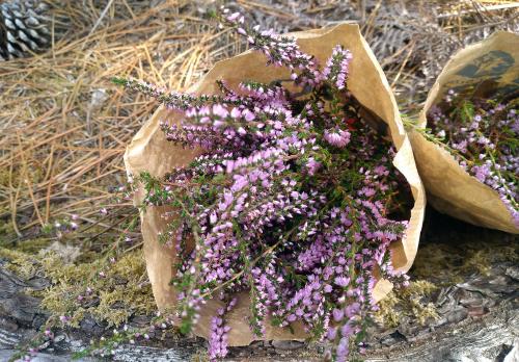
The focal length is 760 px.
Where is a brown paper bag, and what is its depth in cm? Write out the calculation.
Location: (174, 155)
Edges: (149, 277), (380, 68)
Size in the image = sqrt((380 - 149)^2 + (277 - 68)^2) = 312 px
Real size ≈ 18.0 cm
Depth = focal length * real size / size in the image = 760 * 18.0 / 312 = 43.8 cm
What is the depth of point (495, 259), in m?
0.48
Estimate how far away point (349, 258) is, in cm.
41.2
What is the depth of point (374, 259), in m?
0.42
